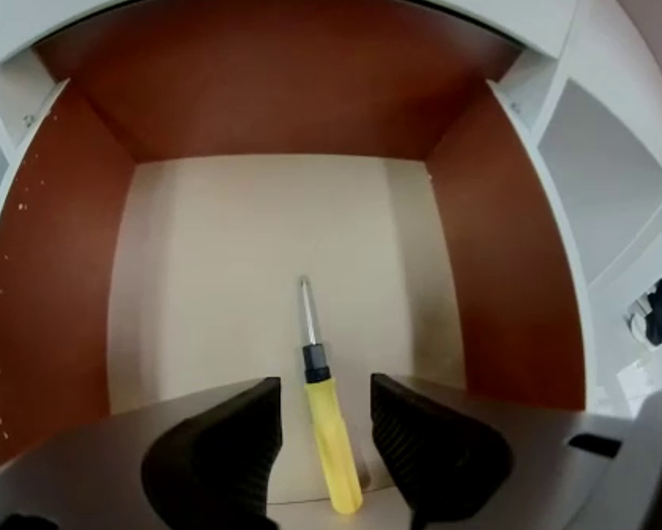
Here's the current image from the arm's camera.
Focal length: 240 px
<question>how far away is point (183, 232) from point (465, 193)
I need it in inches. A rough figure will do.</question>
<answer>8 inches</answer>
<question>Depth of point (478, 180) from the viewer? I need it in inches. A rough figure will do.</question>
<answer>6 inches</answer>
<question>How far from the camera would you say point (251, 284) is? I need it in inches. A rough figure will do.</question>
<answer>6 inches</answer>
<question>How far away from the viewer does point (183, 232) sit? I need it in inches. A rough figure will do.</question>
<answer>6 inches</answer>
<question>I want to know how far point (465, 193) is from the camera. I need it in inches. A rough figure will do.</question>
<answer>6 inches</answer>
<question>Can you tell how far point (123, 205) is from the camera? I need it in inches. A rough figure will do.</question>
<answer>6 inches</answer>
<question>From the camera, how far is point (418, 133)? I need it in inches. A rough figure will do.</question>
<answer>7 inches</answer>
